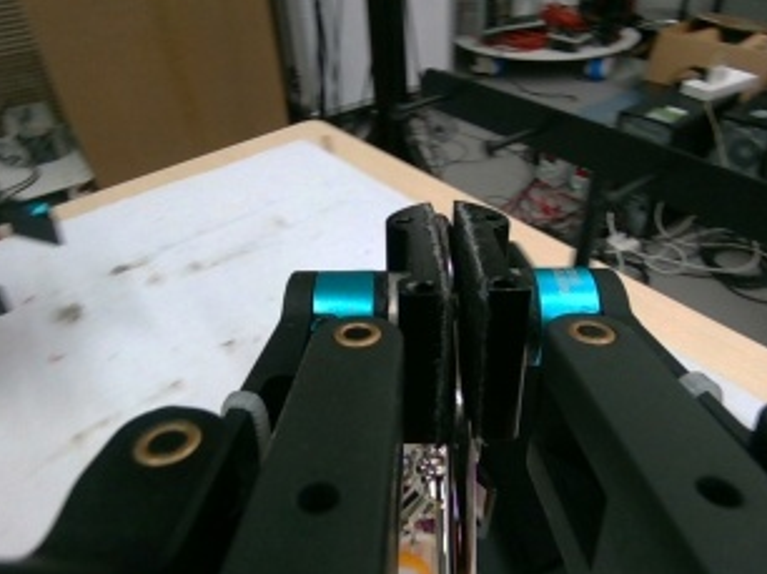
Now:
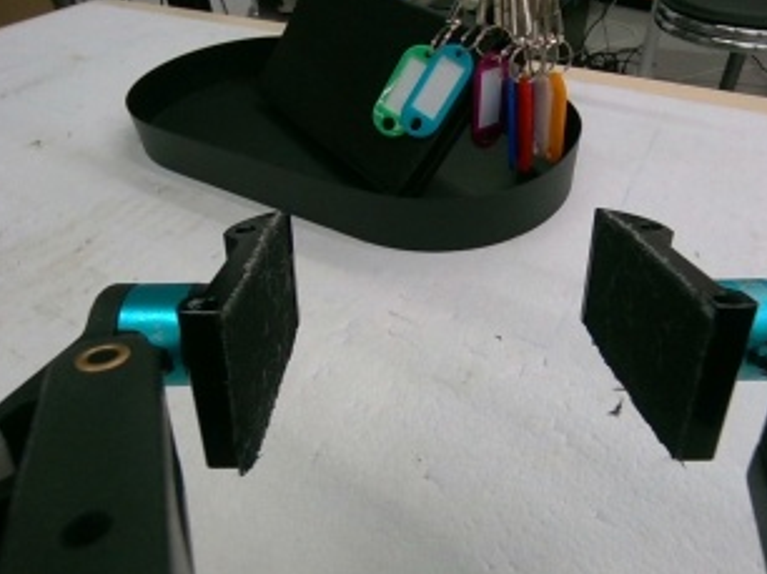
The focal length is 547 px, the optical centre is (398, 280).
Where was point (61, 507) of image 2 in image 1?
on the gripper
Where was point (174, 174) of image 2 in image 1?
hidden
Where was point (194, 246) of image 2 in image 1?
hidden
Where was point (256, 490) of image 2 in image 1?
out of view
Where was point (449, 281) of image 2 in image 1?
out of view
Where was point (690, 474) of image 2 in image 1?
out of view
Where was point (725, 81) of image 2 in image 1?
out of view
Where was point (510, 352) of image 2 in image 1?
out of view
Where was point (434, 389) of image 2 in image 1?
out of view
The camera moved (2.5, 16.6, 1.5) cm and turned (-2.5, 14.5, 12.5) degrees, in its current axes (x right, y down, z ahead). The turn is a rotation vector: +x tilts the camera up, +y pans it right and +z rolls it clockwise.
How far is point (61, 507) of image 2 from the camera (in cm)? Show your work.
Match in image 1: it moves with the camera, so can't triangulate
Depth by eye ~ 4.9 cm
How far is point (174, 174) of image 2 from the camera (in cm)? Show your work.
Match in image 1: hidden, so can't triangulate
Depth by eye ~ 32.8 cm
